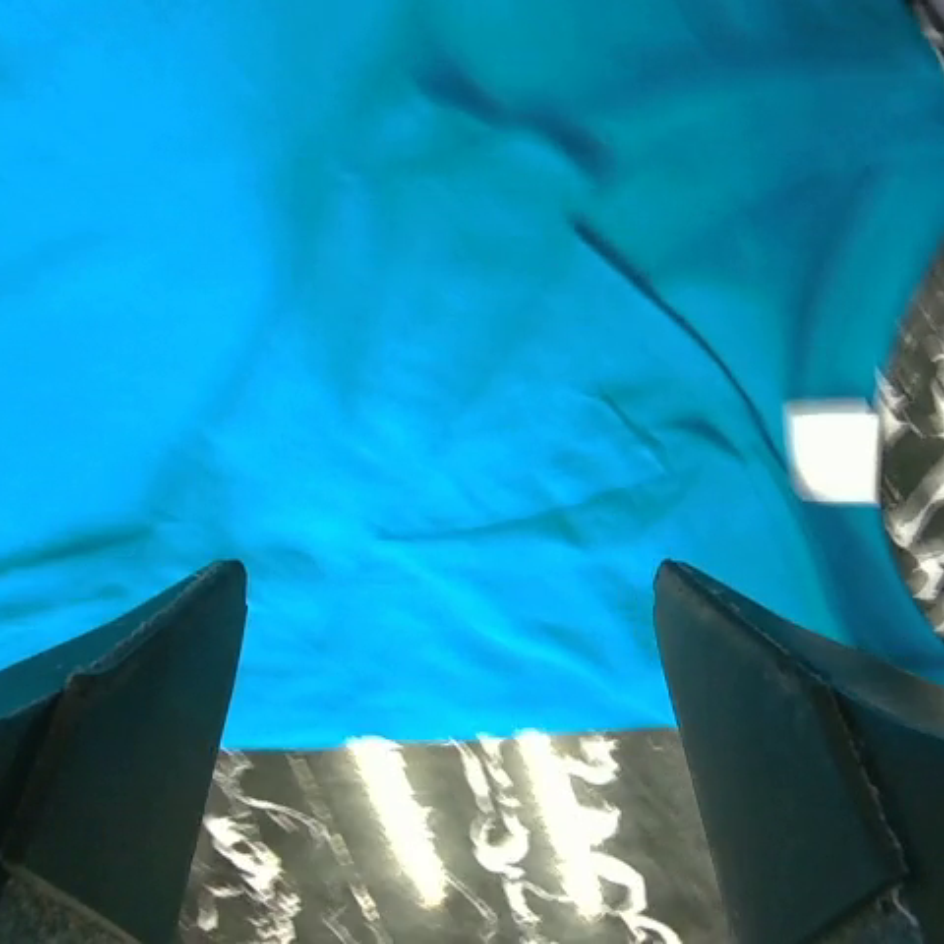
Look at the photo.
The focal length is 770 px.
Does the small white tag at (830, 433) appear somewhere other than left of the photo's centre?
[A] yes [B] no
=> A
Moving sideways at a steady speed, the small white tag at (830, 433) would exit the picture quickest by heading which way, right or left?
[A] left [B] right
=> B
